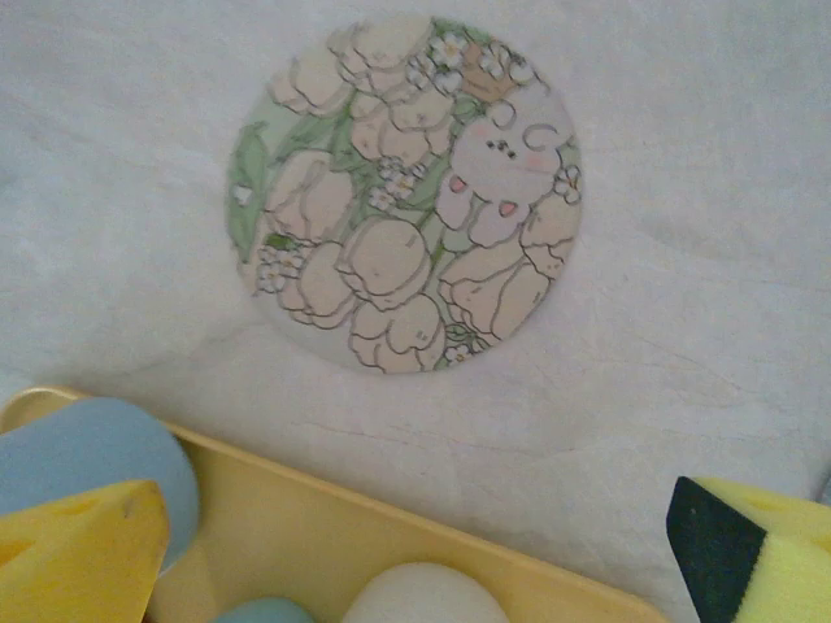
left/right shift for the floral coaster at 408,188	Left 0.3 centimeters
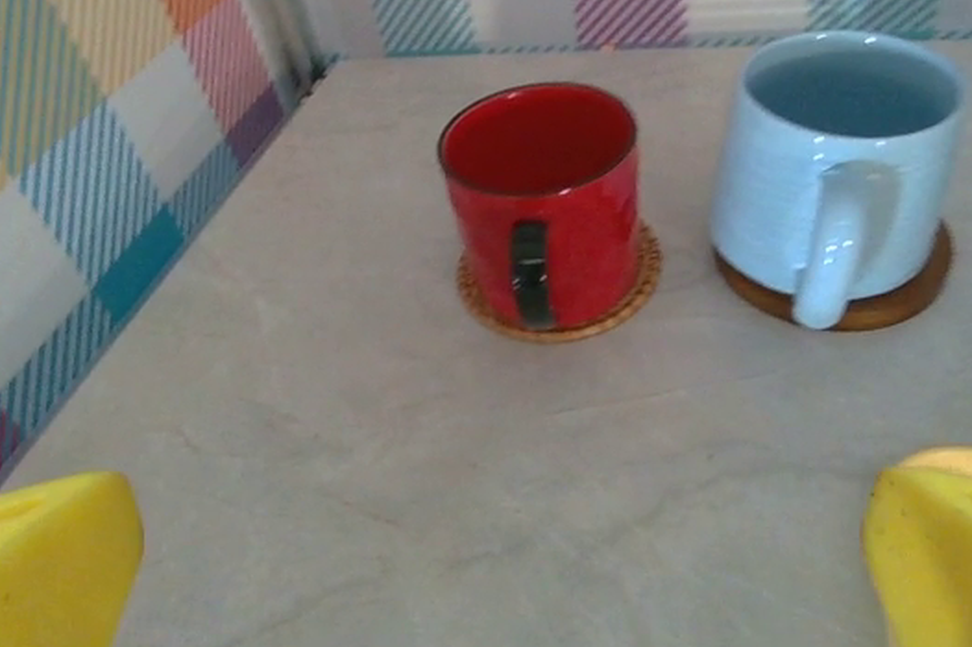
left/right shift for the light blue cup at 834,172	Right 13.0 centimeters
